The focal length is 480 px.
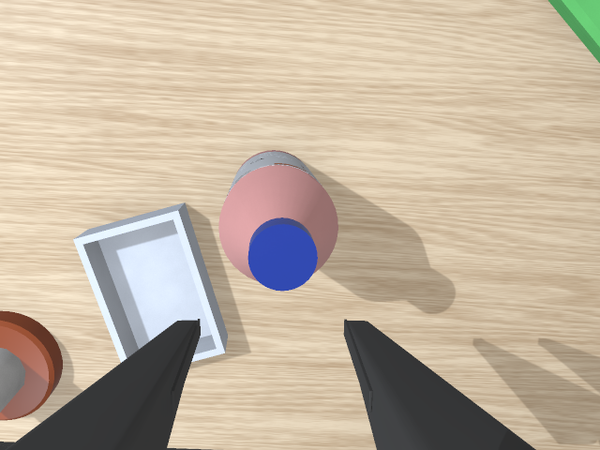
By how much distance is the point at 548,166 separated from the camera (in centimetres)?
39.2

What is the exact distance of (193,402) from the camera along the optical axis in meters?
0.417

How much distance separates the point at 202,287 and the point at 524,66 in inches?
11.64

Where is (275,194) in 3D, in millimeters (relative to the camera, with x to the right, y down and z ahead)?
(-12, -15, 236)

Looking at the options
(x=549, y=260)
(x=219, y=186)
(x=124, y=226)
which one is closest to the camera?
(x=124, y=226)

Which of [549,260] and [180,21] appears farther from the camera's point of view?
[549,260]

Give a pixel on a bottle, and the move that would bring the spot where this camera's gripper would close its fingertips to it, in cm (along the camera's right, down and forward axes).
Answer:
(279, 237), offset (-0.1, -2.2, 7.5)

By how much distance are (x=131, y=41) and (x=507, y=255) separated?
34.0 centimetres

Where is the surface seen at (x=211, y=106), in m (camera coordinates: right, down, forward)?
(-0.067, -0.089, 0.361)

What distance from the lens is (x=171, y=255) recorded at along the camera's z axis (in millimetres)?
382

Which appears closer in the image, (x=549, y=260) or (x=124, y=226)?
(x=124, y=226)

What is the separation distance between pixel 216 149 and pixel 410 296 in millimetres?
201

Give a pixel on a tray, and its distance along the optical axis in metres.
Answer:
(151, 280), 0.386 metres

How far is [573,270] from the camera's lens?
41.5 centimetres

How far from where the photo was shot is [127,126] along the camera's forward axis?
1.179 feet

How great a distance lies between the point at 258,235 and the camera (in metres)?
0.204

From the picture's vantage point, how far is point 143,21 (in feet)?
1.128

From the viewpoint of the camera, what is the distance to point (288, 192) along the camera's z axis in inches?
9.37

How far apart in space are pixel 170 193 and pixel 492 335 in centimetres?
29.7
